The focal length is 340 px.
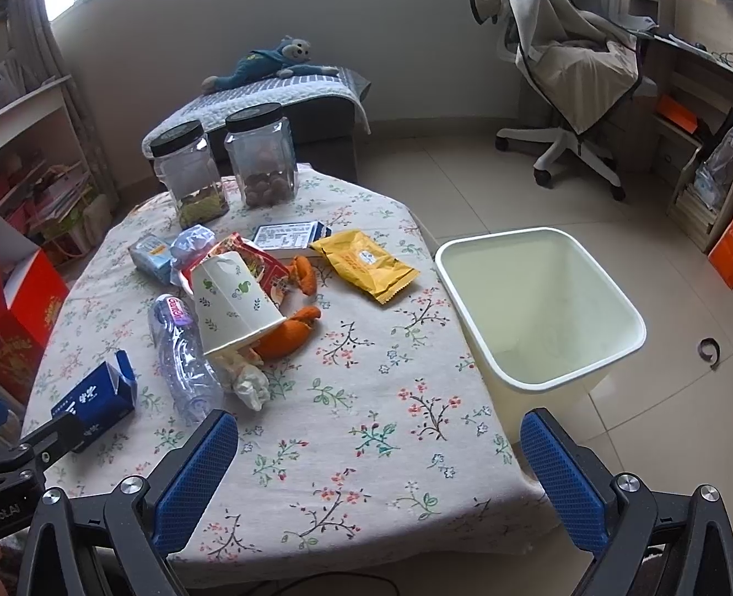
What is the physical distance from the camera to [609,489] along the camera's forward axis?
57 millimetres

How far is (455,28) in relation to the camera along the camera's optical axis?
3.436 ft

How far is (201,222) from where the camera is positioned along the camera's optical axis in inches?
20.69

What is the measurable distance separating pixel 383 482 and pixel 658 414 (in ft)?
2.017

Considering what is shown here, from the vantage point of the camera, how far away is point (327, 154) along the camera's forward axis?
2.643ft

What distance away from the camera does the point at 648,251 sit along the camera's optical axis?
792 mm

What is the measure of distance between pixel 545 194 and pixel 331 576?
1.199 meters

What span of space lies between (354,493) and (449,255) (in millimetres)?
303

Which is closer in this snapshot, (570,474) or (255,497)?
(570,474)

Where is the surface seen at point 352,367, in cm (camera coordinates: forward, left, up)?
(31.2, 1.3, -6.5)

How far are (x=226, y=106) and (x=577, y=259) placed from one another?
0.823m

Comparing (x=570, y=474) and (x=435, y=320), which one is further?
(x=435, y=320)

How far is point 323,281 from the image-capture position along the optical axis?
0.398 m

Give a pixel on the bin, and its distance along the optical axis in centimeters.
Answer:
[539,308], 50.8 centimeters

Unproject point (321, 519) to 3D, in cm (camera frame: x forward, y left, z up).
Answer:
(21.8, 3.6, -16.8)

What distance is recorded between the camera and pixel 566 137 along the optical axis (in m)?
1.051

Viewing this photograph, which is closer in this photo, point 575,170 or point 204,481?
point 204,481

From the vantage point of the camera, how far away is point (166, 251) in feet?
1.419
